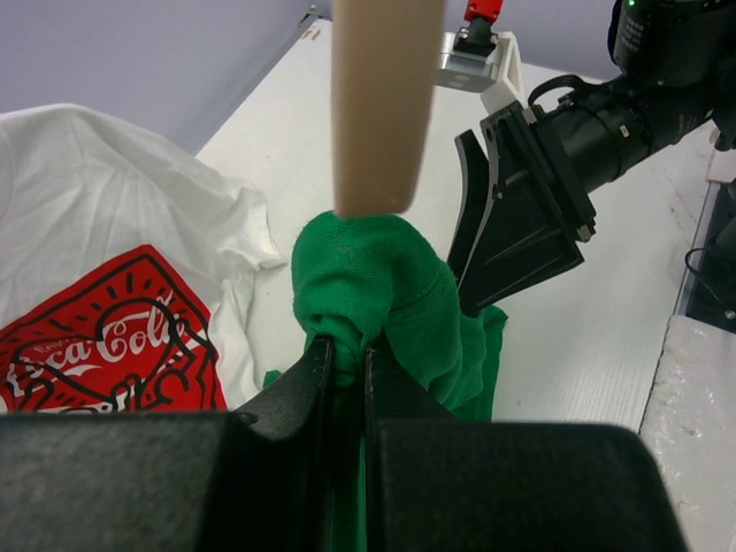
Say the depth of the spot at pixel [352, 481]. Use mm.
111 millimeters
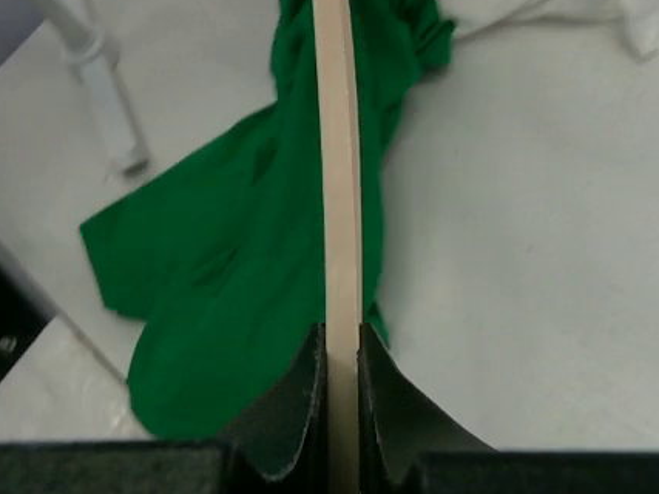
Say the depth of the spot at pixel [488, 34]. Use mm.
519 millimeters
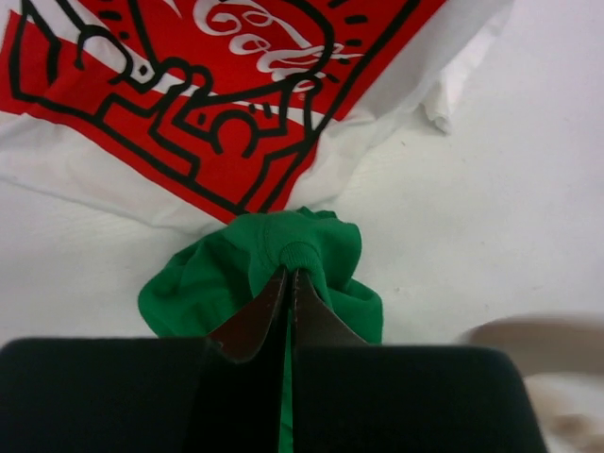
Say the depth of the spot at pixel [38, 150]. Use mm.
272 millimeters
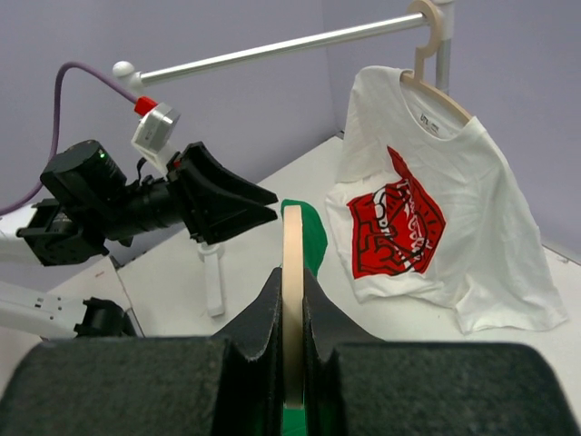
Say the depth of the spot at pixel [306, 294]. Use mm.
110 millimeters
